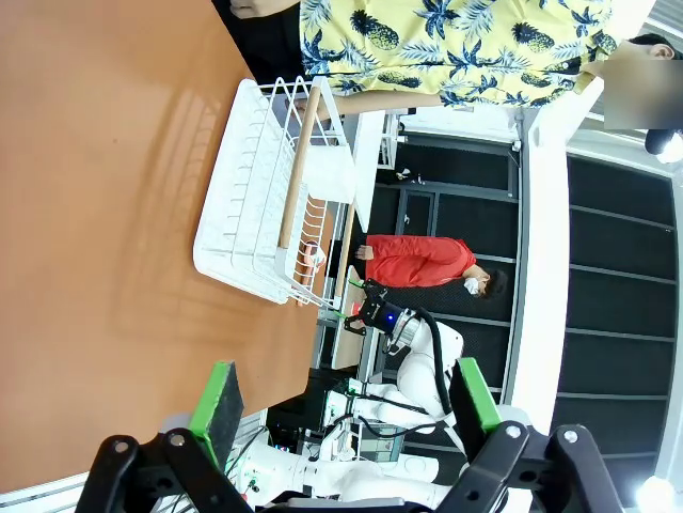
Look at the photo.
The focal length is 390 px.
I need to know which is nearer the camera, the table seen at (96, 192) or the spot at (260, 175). the table seen at (96, 192)
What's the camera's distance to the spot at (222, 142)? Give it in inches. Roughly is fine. about 21 inches
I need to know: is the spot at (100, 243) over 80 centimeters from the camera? nope
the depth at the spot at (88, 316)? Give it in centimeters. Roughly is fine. about 32 centimeters
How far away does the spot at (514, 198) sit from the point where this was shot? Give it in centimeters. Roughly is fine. about 382 centimeters
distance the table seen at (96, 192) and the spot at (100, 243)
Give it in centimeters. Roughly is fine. about 5 centimeters
